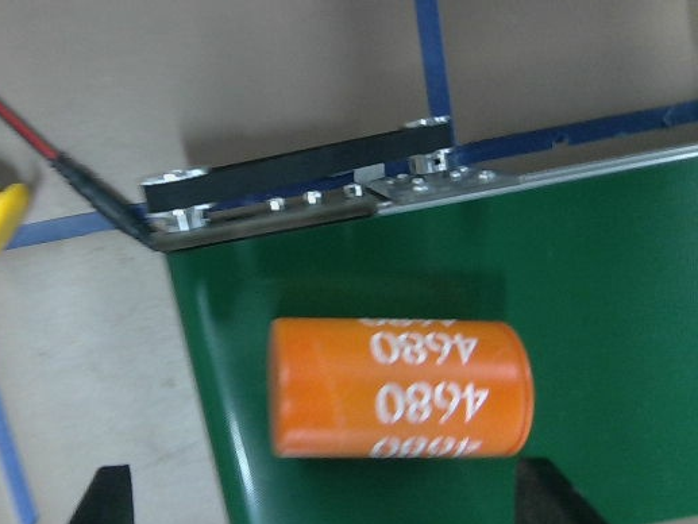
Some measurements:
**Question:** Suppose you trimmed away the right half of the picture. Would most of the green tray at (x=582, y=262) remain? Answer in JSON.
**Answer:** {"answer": "no"}

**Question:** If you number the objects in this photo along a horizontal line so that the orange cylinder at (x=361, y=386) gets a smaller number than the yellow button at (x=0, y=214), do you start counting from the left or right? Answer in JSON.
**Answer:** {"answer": "right"}

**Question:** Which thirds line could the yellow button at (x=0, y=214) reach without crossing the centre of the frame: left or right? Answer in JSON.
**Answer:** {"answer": "left"}

